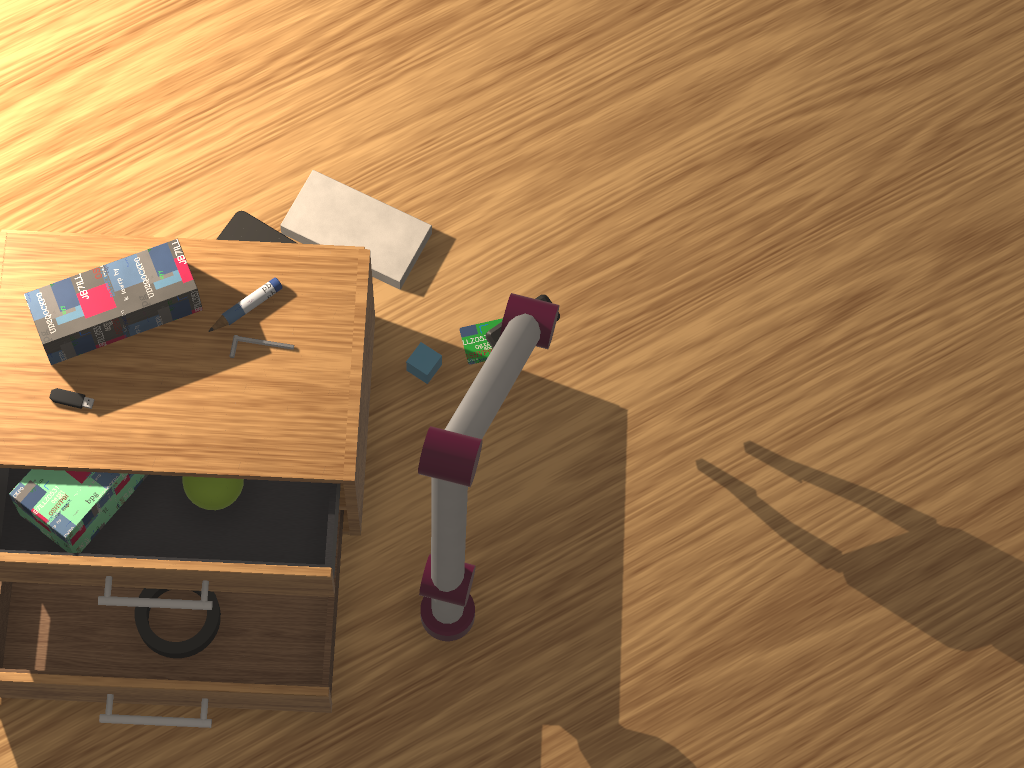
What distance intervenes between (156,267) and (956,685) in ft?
3.716

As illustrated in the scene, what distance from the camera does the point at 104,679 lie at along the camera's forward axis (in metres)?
3.106

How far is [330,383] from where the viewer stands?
10.229 ft

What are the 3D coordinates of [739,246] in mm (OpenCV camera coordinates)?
(307, -185, 3439)

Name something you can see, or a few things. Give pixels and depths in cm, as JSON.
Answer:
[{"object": "hex key", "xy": [256, 341], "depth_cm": 312.9}]

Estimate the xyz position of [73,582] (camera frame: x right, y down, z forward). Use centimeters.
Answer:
(-53.6, 24.3, 311.8)

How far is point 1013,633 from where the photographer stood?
3258mm

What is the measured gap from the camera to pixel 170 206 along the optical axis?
135.47 inches

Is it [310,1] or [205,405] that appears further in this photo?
[310,1]

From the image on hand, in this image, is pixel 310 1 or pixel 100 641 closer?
pixel 100 641

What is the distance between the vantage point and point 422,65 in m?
3.524

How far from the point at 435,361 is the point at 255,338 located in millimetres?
294

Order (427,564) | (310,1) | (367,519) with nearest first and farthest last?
(427,564)
(367,519)
(310,1)

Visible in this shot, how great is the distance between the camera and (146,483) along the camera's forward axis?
3.175 metres

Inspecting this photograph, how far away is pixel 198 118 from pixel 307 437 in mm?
610

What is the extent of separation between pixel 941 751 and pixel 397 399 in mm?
832

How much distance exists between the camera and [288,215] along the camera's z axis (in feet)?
11.185

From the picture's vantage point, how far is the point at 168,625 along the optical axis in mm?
3220
